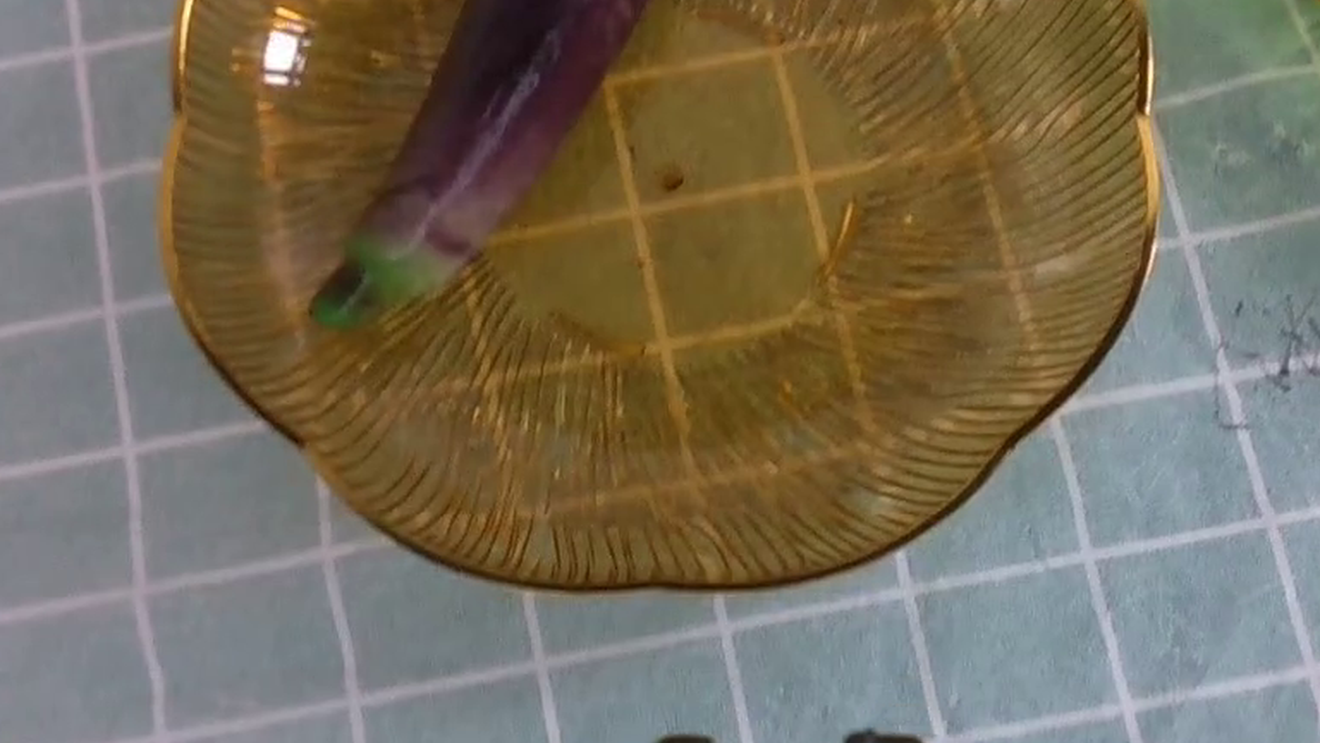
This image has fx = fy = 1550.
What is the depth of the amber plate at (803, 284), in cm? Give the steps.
Real size ≈ 24.3 cm
Edge pixels: (162, 208), (1157, 208)
Size in pixels = 1157 - 162 = 995 px
Depth = focal length * real size / size in pixels = 1550 * 24.3 / 995 = 37.9 cm
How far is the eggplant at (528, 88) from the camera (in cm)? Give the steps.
Real size ≈ 3.7 cm
Edge pixels: (445, 50), (581, 113)
Size in pixels = sqrt((581 - 445)^2 + (113 - 50)^2) = 150 px
Depth = focal length * real size / size in pixels = 1550 * 3.7 / 150 = 38.2 cm
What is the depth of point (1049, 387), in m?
0.375
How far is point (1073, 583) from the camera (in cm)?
39.6
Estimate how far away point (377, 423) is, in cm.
39.4
